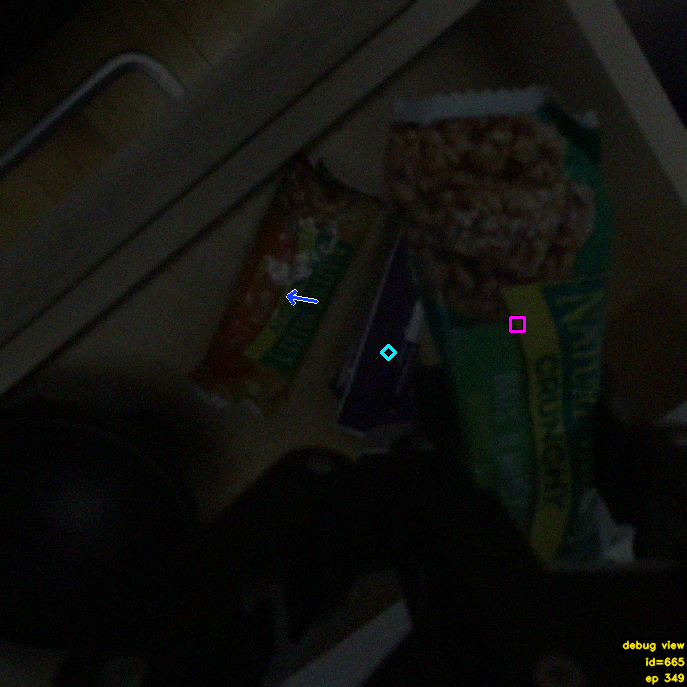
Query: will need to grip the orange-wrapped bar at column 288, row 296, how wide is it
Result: Approximately 0.040 metres
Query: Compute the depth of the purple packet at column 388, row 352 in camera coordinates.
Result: Approximately 0.311 metres
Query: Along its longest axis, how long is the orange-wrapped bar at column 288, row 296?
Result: Approximately 0.117 metres
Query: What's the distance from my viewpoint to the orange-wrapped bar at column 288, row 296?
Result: Approximately 0.303 metres
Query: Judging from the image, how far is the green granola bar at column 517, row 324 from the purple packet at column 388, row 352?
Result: Approximately 0.180 metres
